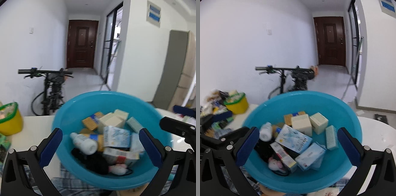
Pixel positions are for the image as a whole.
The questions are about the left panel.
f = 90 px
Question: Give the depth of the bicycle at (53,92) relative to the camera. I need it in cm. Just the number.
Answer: 109.2

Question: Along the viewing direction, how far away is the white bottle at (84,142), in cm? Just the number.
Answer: 19.6

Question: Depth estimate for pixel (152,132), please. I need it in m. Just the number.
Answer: 0.263

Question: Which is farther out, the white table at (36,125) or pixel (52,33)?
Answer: pixel (52,33)

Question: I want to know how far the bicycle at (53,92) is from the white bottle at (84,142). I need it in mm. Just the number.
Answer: 1066

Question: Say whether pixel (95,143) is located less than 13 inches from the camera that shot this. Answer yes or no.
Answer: yes

